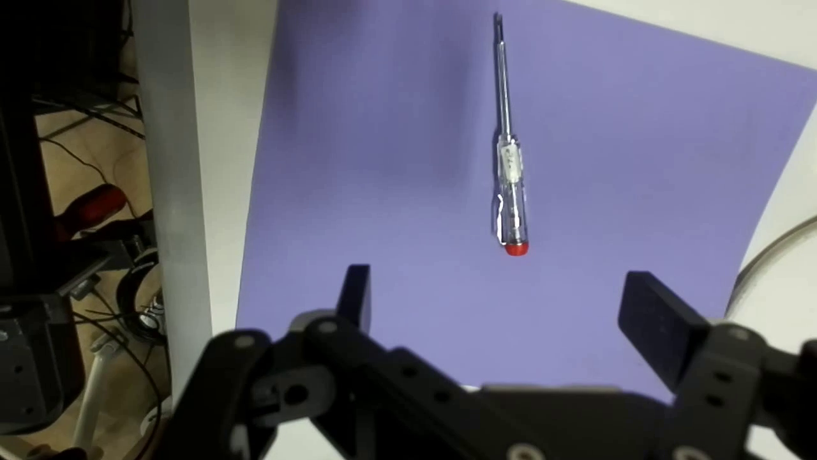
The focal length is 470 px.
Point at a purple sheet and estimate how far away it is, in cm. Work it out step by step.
Location: (659, 114)
Opposite edges: (258, 151), (752, 231)
Size in pixels = sqrt((752 - 258)^2 + (231 - 151)^2) = 500 px
True size: about 32.7 cm
Depth = focal length * true size / size in pixels = 470 * 32.7 / 500 = 30.7 cm
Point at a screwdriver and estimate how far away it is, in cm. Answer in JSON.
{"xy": [512, 224], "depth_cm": 29.8}
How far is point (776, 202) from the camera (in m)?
0.31
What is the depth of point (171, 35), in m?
0.26
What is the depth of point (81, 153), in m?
0.97
